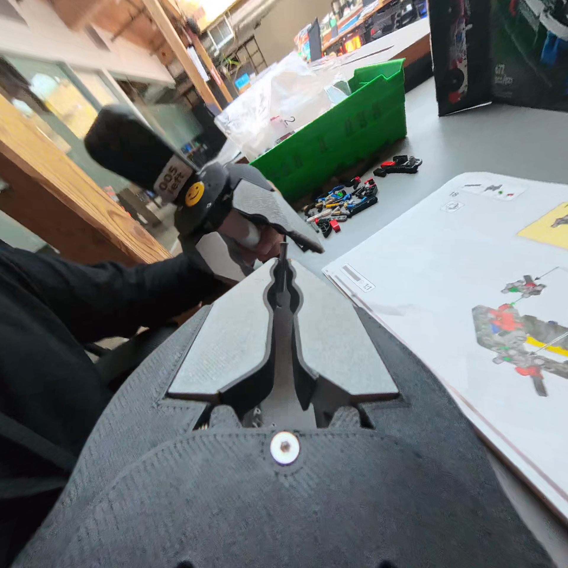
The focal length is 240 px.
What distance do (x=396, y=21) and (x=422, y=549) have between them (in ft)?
12.922

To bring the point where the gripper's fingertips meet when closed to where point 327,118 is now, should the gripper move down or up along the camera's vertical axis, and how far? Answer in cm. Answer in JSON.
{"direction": "up", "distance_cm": 24.1}

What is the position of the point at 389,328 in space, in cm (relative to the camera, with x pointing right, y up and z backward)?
(8.2, -3.5, -18.6)

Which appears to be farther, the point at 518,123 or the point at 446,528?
the point at 518,123

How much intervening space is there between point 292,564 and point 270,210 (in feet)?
0.576

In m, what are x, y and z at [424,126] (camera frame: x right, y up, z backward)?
(0.234, 0.263, -0.398)

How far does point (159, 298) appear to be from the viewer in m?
0.381

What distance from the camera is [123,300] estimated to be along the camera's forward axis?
373 mm

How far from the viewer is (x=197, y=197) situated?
8.94 inches

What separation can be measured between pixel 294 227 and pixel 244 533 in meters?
0.153

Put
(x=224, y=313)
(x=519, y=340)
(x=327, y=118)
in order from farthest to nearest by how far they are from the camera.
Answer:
(x=327, y=118) → (x=519, y=340) → (x=224, y=313)

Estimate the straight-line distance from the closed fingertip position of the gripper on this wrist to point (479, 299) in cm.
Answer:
14.0

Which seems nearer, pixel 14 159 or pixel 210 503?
pixel 210 503

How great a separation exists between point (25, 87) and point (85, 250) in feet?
12.523

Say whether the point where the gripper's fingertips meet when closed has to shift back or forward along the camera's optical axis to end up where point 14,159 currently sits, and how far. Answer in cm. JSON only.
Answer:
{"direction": "forward", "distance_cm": 45.2}

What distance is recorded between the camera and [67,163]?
0.740 metres

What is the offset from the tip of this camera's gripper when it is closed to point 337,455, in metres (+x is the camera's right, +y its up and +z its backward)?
(0.011, -0.049, 0.104)

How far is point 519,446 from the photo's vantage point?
0.108m

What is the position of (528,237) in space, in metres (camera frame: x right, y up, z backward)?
(0.186, 0.036, -0.182)

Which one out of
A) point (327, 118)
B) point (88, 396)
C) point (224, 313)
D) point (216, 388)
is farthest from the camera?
point (327, 118)

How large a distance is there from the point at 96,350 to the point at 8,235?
2346 mm

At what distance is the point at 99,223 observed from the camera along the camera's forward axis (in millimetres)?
734

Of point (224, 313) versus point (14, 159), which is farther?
point (14, 159)

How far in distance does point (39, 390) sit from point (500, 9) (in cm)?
64.5

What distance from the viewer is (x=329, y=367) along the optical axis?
72 millimetres

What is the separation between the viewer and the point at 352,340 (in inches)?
3.19

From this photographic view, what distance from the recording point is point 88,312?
0.348 m
